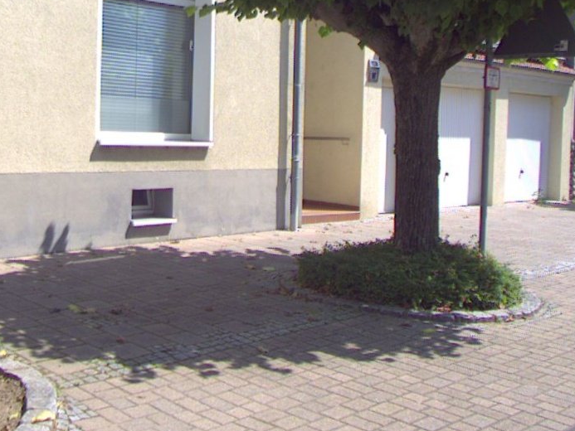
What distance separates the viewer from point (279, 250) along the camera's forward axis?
955 cm

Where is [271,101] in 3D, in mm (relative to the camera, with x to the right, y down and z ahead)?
(-221, -1448, 11034)

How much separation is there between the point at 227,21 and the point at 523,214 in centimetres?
687

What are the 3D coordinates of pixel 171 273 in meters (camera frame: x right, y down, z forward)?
(-1.09, 0.53, 7.73)

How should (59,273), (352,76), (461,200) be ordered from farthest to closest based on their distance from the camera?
(461,200) → (352,76) → (59,273)

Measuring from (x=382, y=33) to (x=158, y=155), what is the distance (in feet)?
10.5

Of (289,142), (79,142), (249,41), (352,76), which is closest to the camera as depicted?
(79,142)

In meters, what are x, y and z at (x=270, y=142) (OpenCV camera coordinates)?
(-0.23, -0.93, 11.08)

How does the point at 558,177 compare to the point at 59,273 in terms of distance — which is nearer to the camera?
the point at 59,273

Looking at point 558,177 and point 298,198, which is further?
point 558,177

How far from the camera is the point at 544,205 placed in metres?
16.6

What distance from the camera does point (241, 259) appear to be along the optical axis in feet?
29.0

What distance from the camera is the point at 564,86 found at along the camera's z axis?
18413 millimetres

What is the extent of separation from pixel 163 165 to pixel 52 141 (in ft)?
5.29

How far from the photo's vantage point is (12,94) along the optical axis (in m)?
7.92

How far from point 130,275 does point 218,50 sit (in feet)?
11.9

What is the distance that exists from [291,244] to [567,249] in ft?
12.1

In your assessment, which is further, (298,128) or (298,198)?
(298,128)

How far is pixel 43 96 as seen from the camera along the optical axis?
8.23m

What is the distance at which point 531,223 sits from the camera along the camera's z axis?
13551mm

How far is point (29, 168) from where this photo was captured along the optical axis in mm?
8151

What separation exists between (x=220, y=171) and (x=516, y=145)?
351 inches

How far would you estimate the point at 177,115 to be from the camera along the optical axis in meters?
10.4
